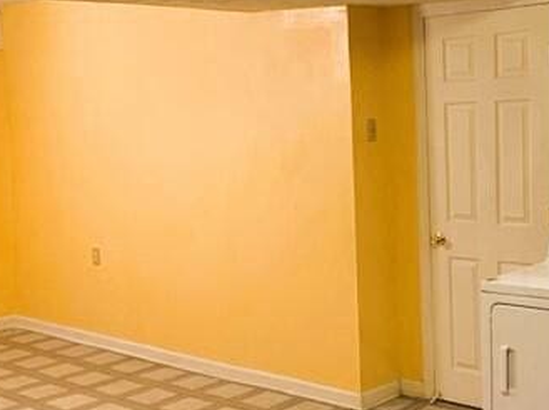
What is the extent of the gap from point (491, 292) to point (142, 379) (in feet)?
9.32

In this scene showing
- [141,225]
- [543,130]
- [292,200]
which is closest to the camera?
[543,130]

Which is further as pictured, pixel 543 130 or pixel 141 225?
pixel 141 225

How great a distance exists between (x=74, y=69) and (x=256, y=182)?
1872 millimetres

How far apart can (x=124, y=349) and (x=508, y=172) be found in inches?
118

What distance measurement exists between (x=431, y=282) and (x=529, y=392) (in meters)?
1.53

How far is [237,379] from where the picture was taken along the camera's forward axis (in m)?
5.09

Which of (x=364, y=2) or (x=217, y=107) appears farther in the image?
(x=217, y=107)

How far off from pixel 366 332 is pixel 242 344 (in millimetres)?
890

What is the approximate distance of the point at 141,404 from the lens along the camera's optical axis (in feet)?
15.9

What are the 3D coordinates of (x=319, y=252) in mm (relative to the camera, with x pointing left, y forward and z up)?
(-239, 4580, -251)

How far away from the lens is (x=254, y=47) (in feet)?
15.6

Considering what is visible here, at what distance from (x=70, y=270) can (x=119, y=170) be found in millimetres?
982

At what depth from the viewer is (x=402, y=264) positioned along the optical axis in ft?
15.1

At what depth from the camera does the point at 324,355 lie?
461 centimetres

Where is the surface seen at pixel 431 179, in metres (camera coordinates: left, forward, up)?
(-0.81, 4.42, 0.13)

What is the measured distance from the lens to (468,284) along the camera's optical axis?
433 centimetres

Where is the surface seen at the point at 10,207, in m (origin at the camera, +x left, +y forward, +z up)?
(1.97, 6.85, -0.02)

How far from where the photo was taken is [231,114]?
4.94 metres

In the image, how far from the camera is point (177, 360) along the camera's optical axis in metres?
5.49

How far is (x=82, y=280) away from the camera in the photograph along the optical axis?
620 cm

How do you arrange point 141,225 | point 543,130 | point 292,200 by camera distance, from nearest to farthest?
point 543,130 < point 292,200 < point 141,225

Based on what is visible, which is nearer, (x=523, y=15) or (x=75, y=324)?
(x=523, y=15)
